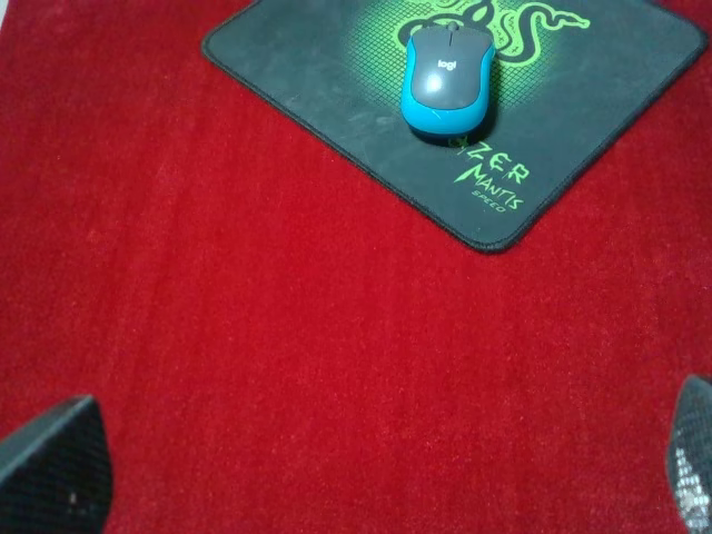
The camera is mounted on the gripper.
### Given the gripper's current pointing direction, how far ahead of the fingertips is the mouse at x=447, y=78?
0.328 metres

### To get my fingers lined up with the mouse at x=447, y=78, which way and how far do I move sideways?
0.051 metres right

